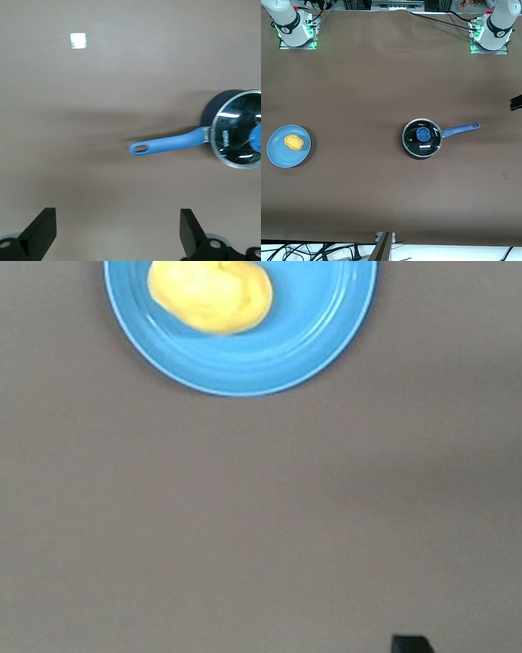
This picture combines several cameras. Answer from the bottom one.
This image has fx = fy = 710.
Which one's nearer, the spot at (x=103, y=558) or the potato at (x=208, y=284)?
potato at (x=208, y=284)
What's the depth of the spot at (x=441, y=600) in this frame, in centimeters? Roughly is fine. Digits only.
62
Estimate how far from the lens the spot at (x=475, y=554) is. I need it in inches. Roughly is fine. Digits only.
24
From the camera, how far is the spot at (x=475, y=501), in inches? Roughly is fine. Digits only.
23
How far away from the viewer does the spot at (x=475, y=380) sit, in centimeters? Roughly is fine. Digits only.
56
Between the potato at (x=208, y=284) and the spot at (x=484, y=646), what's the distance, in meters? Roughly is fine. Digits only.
0.39
